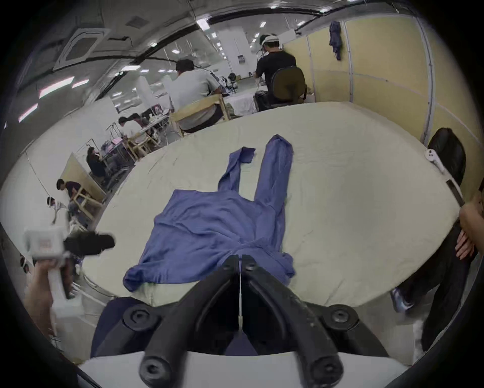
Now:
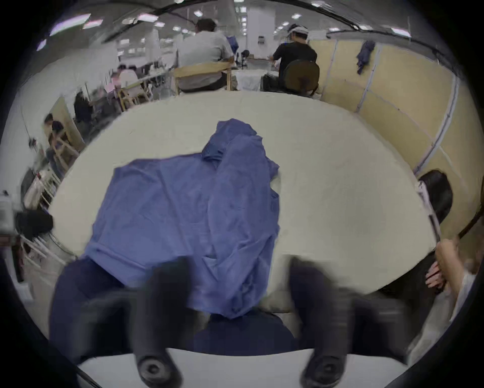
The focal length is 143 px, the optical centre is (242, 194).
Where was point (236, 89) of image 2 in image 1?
[234, 115]
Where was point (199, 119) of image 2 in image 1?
[207, 157]
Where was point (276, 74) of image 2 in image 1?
[265, 89]
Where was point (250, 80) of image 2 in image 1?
[244, 102]
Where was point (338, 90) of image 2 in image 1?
[327, 84]
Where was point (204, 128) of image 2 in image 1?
[213, 165]
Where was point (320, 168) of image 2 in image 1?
[325, 174]
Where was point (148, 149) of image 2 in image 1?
[169, 195]
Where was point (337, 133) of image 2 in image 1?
[336, 131]
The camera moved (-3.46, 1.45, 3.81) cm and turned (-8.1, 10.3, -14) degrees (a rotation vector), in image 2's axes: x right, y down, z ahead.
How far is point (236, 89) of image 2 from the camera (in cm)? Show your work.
Same point in image 1: (234, 115)
Lens distortion: too large to triangulate
Depth ≈ 160.9 cm
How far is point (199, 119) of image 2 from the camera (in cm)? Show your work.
Same point in image 1: (207, 157)
Lens distortion: too large to triangulate
Depth ≈ 54.2 cm
